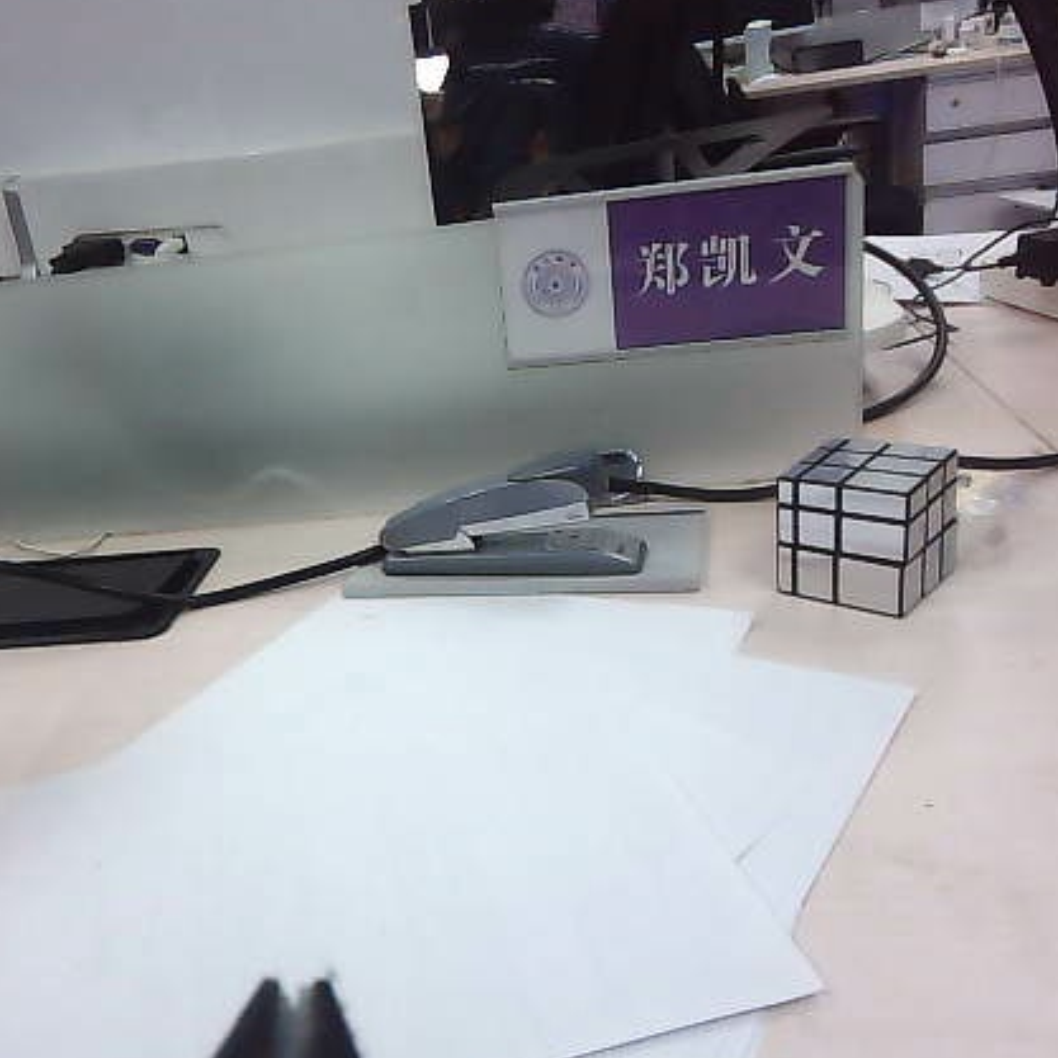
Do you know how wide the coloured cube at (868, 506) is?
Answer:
3.0 inches
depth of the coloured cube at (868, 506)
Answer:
19.3 inches
